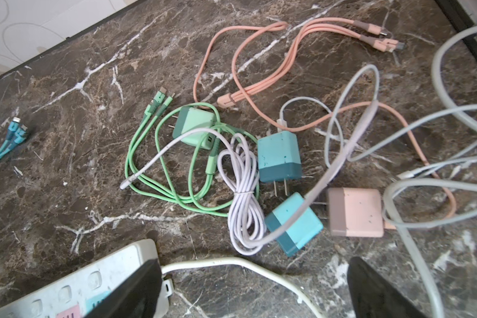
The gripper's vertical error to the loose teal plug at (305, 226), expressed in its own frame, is 5.9 centimetres down.
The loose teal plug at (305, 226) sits 11.2 centimetres from the gripper's fingertips.
